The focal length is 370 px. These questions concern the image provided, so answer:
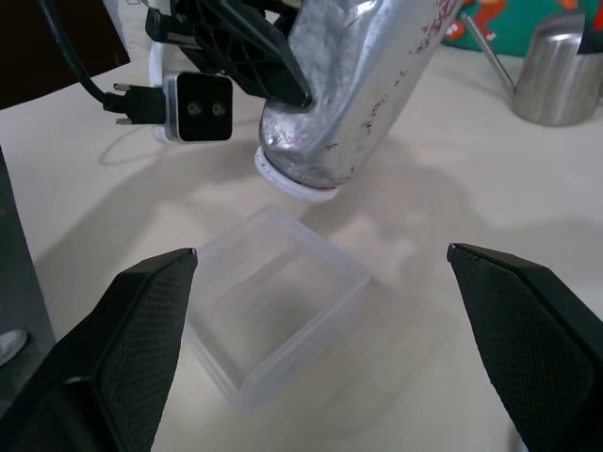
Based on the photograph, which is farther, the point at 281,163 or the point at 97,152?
the point at 97,152

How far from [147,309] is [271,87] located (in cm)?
10.9

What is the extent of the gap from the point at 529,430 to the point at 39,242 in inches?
16.71

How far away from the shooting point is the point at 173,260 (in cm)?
9.0

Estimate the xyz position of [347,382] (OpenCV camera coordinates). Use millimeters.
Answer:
(36, 100, 230)

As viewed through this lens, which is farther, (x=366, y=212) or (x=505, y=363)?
(x=366, y=212)

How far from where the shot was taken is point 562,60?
0.358 meters

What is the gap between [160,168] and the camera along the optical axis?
0.435 meters

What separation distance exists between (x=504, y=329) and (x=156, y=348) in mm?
72

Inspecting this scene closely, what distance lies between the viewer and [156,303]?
0.076 meters

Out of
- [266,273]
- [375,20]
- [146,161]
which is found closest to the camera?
[375,20]

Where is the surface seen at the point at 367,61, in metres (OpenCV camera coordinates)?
(0.027, -0.057, 0.130)

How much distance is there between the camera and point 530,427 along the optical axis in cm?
6.8

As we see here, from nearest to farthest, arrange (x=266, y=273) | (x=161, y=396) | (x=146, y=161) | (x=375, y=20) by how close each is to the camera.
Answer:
(x=161, y=396)
(x=375, y=20)
(x=266, y=273)
(x=146, y=161)

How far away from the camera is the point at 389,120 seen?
6.01 inches

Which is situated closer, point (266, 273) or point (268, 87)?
point (268, 87)

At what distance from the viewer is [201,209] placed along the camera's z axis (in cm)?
37.6

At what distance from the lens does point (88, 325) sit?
0.063 m

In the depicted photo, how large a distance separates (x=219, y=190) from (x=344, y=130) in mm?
263

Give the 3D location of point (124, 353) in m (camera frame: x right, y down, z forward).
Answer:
(-0.027, 0.022, 0.061)

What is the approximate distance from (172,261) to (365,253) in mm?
229

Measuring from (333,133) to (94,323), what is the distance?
0.110 metres

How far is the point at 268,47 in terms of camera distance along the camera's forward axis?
14.2cm
